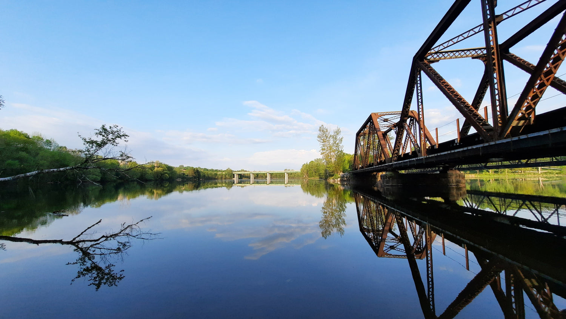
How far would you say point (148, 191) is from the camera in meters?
36.4

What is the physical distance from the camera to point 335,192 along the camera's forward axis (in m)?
30.0

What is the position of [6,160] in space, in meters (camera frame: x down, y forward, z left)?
(0.10, 37.88, 46.47)

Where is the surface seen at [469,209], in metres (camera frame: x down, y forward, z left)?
(3.13, 14.19, -11.77)

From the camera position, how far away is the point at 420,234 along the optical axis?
340 inches

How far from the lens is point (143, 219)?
40.1ft

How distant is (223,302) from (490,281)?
219 inches

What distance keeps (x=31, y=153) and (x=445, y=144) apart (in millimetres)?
68233

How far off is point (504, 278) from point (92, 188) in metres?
61.7

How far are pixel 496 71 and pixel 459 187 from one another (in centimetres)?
2298

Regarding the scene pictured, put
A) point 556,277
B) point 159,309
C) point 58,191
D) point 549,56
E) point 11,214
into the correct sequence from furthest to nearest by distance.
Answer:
point 58,191 > point 11,214 > point 549,56 > point 556,277 > point 159,309

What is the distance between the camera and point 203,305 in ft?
13.1

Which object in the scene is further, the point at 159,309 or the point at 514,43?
the point at 514,43

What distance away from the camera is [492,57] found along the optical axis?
9.01 metres

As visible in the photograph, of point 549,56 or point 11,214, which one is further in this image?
point 11,214

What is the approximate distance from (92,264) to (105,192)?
111 ft

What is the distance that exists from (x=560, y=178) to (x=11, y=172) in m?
113

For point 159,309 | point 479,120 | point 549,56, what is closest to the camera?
point 159,309

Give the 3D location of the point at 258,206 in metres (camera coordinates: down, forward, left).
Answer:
(3.73, 17.70, 1.92)

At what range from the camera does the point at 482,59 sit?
14.3 metres

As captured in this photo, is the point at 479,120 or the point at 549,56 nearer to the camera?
the point at 549,56

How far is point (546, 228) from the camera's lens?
9352mm

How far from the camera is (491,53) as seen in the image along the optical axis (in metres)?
8.95
